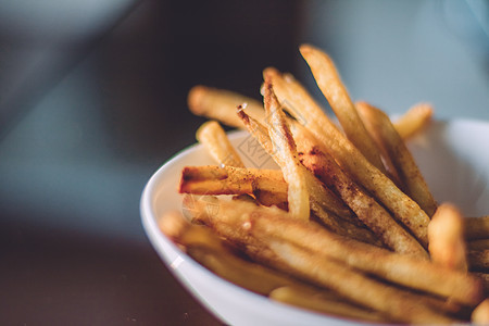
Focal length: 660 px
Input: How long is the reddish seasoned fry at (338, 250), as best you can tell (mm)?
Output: 80 mm
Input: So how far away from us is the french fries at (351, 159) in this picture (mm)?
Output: 202 mm
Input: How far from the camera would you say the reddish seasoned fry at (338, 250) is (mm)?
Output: 167 mm
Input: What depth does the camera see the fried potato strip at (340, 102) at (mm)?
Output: 217 mm
